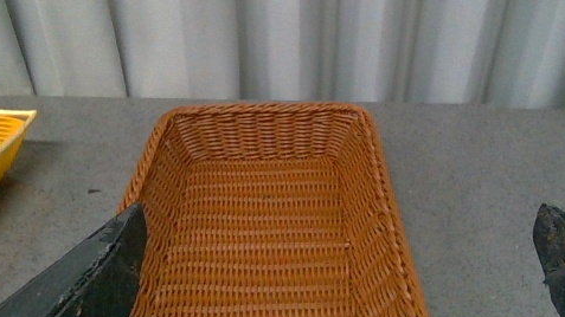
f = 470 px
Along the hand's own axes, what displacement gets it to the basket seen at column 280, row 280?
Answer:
left by 0.019 metres / down by 0.263 metres / forward by 0.203 metres
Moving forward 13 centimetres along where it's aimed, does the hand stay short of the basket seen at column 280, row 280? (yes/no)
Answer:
yes
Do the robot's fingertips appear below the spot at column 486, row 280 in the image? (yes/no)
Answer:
no
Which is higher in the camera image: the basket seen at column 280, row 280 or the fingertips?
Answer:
the fingertips
